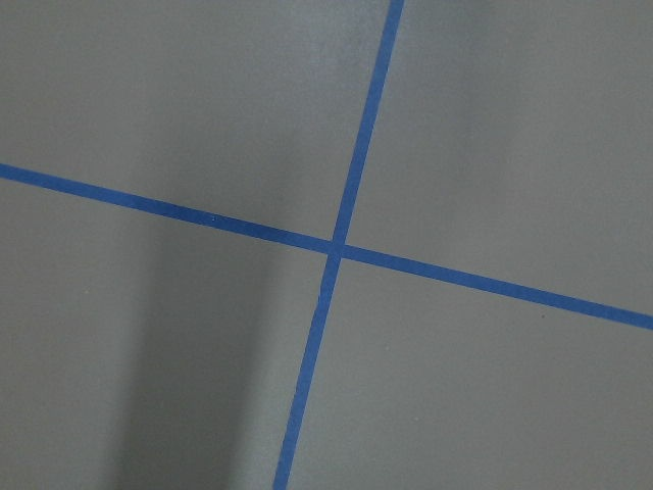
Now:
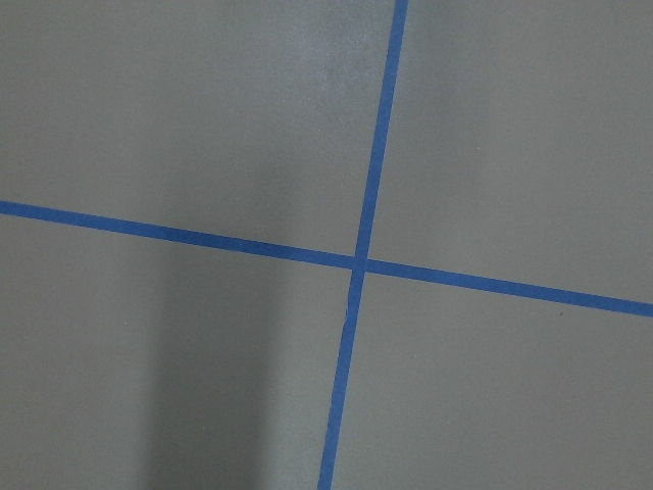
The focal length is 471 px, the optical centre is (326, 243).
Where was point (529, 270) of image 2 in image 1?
[513, 268]
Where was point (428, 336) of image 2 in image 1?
[401, 329]
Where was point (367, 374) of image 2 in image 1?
[336, 363]
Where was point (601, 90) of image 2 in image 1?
[607, 85]
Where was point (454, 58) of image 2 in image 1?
[454, 39]
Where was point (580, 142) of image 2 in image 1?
[579, 138]
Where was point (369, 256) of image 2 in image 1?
[347, 242]
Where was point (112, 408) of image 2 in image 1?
[70, 378]
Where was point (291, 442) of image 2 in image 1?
[251, 427]
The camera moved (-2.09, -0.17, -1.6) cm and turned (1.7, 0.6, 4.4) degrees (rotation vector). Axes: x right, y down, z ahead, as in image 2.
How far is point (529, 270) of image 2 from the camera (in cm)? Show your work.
Same point in image 1: (513, 268)
Lens distortion: small
With the camera's turn undone = (513, 268) rotated by (-1.7, -0.6, -4.4) degrees = (510, 268)
Parallax in x = 510 - 529 = -19 px
Pixels from centre = 510 - 326 = 184 px
Depth = (focal length * move right - pixels from centre * move ahead) / parallax = (471 * (-2.09) - 184 * (-1.6)) / (-19) = (-984.39 - (-294.4)) / (-19) = -689.99 / (-19) = 36.3 cm
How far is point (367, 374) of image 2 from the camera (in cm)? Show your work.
Same point in image 1: (336, 363)
Lens distortion: small
With the camera's turn undone = (336, 363) rotated by (-1.7, -0.6, -4.4) degrees = (341, 377)
Parallax in x = 341 - 367 = -26 px
Pixels from centre = 341 - 326 = 15 px
Depth = (focal length * move right - pixels from centre * move ahead) / parallax = (471 * (-2.09) - 15 * (-1.6)) / (-26) = (-984.39 - (-24)) / (-26) = -960.39 / (-26) = 36.9 cm
